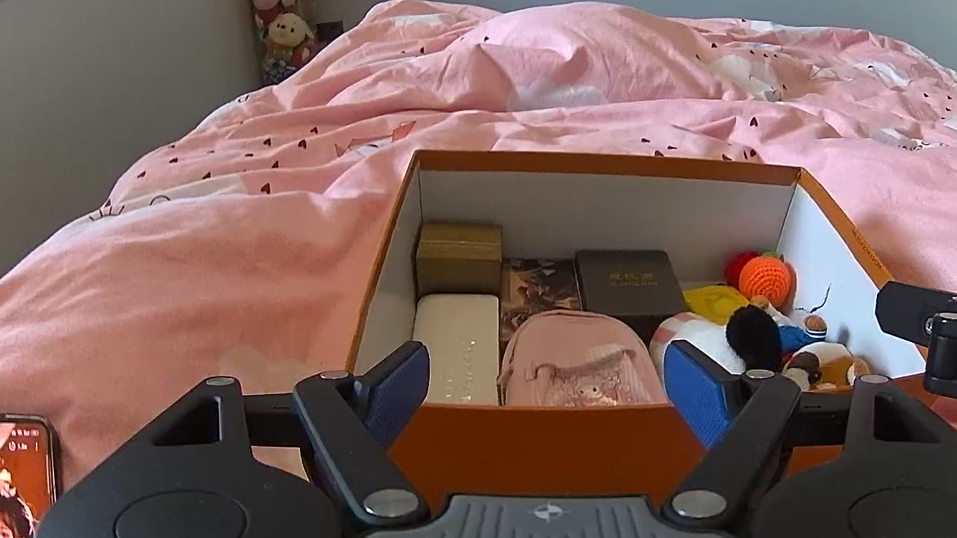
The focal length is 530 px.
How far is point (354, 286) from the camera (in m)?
0.357
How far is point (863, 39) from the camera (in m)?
1.164
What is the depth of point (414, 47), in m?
0.901
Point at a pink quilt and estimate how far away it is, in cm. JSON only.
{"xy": [227, 255], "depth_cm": 28.2}
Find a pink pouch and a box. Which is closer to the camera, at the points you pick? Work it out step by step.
Pink pouch: at (562, 357), depth ≈ 27.4 cm
Box: at (457, 255), depth ≈ 34.5 cm
Comparison: 27.4 < 34.5
Answer: pink pouch
